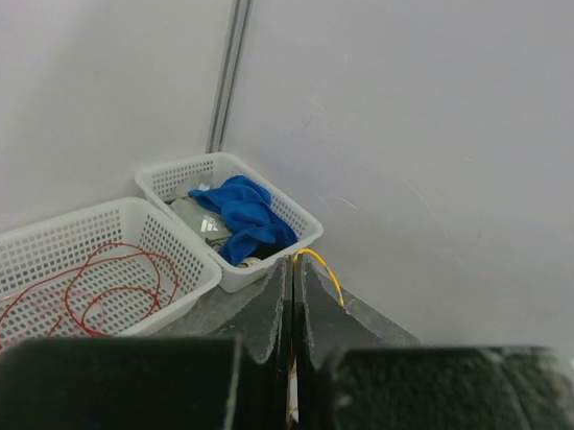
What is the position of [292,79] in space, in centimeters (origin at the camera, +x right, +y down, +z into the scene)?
(1.2, -27.6, 83.5)

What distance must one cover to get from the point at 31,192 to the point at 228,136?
444 millimetres

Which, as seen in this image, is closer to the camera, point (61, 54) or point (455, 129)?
point (61, 54)

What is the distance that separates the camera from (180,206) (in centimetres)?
84.8

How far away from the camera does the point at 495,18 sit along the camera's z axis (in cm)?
59.9

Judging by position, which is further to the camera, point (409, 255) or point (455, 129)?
point (409, 255)

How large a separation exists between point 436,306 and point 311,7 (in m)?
0.635

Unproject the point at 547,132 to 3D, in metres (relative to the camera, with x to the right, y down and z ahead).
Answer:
(0.401, -0.128, 0.612)

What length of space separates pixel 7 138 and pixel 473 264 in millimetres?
800

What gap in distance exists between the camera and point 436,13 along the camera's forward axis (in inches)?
25.24

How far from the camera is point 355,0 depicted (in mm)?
706

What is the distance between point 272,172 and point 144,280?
371 mm

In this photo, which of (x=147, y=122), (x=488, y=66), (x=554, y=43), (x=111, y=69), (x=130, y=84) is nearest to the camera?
(x=554, y=43)

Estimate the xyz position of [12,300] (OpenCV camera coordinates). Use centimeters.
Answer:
(-43.6, 13.5, 65.5)

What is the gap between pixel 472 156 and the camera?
688mm

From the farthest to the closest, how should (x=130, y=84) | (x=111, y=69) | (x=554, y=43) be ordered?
(x=130, y=84)
(x=111, y=69)
(x=554, y=43)

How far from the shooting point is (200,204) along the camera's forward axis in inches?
33.81

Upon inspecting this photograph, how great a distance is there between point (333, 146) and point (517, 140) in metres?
0.337

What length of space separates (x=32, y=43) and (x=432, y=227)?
0.710m

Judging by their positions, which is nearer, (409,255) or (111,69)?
(111,69)

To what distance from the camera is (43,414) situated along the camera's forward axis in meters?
0.031

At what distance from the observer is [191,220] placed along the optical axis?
0.823 meters

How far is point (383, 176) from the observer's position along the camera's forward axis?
0.796 metres
